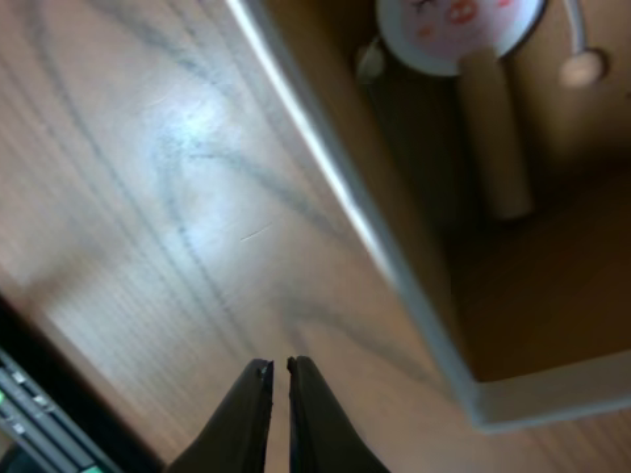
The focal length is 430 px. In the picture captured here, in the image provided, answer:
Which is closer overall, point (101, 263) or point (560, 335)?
point (560, 335)

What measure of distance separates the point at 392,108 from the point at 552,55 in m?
0.06

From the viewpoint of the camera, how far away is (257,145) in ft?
0.61

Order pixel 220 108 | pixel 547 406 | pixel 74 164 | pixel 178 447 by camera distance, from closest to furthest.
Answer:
pixel 547 406, pixel 220 108, pixel 74 164, pixel 178 447

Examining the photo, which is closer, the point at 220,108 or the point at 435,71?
the point at 435,71

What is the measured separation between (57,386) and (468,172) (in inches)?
10.62

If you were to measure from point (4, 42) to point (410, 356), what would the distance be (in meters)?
0.24

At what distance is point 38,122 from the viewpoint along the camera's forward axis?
198 mm

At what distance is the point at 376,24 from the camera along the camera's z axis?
158 mm

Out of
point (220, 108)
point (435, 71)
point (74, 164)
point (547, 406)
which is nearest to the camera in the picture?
point (547, 406)

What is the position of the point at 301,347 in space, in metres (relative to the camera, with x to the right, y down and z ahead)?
(-0.008, 0.058, 0.222)

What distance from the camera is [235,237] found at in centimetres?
20.4

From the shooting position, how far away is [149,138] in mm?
192

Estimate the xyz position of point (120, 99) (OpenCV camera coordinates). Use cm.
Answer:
(-8.9, -6.3, 18.7)

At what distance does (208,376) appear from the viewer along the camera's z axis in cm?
24.1

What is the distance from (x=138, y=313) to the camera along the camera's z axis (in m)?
0.23

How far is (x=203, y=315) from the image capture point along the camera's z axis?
0.23 metres

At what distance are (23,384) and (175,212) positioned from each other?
162 millimetres

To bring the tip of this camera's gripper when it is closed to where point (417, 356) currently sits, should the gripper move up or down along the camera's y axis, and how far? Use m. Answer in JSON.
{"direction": "down", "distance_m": 0.024}

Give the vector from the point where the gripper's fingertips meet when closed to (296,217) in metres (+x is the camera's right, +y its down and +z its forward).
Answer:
(-0.001, -0.043, 0.100)

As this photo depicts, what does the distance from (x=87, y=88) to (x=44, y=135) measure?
0.122 feet

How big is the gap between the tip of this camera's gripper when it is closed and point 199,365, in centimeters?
16.2

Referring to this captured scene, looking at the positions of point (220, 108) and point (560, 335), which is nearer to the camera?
point (560, 335)

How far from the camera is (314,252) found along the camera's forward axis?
0.20 meters

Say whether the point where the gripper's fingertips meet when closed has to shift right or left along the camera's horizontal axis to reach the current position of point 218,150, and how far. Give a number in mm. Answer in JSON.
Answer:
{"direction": "left", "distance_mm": 35}

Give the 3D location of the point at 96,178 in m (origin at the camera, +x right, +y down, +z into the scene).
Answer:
(-0.110, -0.029, 0.204)

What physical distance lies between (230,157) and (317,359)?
0.11 meters
